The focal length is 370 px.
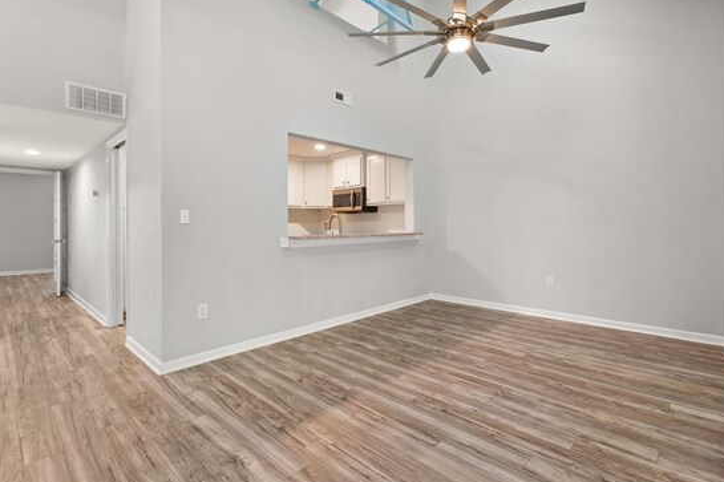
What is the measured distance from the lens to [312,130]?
398cm

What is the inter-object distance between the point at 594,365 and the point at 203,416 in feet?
9.72

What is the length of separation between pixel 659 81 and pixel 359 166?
427cm

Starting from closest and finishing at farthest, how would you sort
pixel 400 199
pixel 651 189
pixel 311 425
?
1. pixel 311 425
2. pixel 651 189
3. pixel 400 199

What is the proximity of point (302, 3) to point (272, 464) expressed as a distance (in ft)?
13.5

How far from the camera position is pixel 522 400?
2.42 meters

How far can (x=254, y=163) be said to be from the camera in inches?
138

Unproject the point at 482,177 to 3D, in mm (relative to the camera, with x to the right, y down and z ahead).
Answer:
(1674, -881, 4966)

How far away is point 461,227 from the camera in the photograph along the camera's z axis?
521 cm

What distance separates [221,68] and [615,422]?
3928 mm

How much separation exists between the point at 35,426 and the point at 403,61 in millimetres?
5192

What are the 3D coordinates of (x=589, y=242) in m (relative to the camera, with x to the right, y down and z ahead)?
(2.65, 0.01, 4.16)

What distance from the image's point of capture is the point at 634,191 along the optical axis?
384cm

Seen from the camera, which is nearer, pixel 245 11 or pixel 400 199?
pixel 245 11

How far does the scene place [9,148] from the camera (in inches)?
194

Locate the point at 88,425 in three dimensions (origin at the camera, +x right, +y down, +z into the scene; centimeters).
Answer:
(-159, 107, 227)

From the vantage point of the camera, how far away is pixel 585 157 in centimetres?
413

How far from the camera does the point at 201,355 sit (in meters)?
3.22

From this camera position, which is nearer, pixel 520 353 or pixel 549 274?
pixel 520 353

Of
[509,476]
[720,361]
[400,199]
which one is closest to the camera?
[509,476]

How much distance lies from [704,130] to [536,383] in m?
3.11

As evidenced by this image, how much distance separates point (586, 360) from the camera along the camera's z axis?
3092 millimetres

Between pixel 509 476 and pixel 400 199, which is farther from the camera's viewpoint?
pixel 400 199
